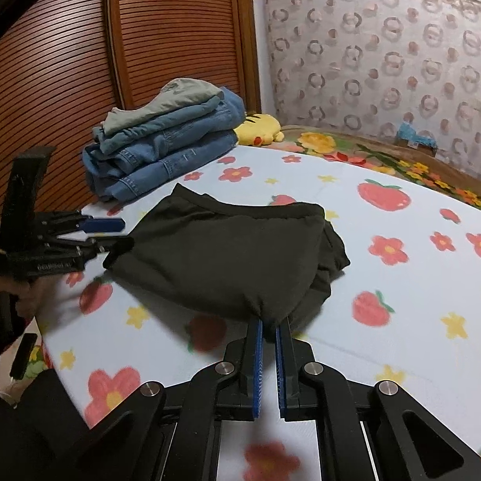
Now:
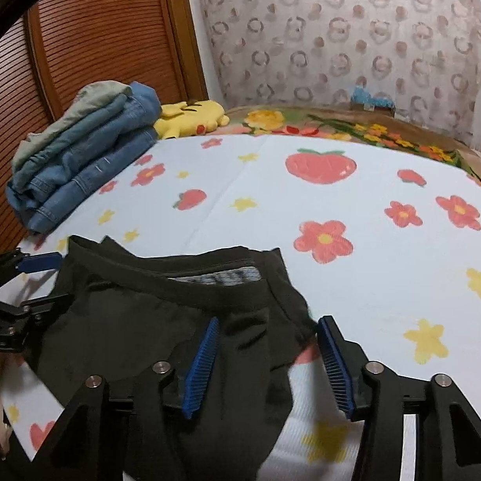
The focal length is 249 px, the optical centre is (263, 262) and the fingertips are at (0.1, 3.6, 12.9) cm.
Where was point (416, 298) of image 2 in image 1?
[449, 298]
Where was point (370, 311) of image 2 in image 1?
[419, 301]
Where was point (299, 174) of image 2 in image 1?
[368, 199]
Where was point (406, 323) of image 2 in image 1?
[442, 312]
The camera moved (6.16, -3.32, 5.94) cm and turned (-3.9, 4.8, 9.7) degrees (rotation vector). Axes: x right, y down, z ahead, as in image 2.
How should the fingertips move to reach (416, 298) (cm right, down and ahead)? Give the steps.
In image 1: (449, 298)
Lens distortion: too large to triangulate
Depth ≈ 15.2 cm
Right of the camera ≈ 11.0 cm
Down from the camera ≈ 2.6 cm
Offset = (right, down, depth) − fingertips = (11.0, 2.6, 15.2) − (0.1, 3.6, 12.9) = (10.9, -1.0, 2.3) cm
Between the fingers? no
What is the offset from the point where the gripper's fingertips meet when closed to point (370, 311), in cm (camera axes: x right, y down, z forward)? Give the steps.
In image 1: (419, 301)
Lens distortion: large, but it has little effect on this depth
With the camera's turn undone = (419, 301) rotated by (3.9, -4.8, -9.7) degrees = (393, 259)
Shift in y = 259 − 311 = -52 px
Pixels from centre = 259 − 262 = -3 px
Depth = (focal length × move down − pixels from centre × move ahead) ÷ shift = (249 × (-3.32) − (-3) × 5.94) ÷ (-52) = (-826.68 − (-17.82)) ÷ (-52) = -808.86 ÷ (-52) = 15.6 cm
Right of the camera ≈ 7.3 cm
Down from the camera ≈ 3.3 cm
Offset = (right, down, depth) − fingertips = (7.3, 3.3, 15.6) − (0.1, 3.6, 12.9) = (7.2, -0.3, 2.7) cm
Between the fingers? no
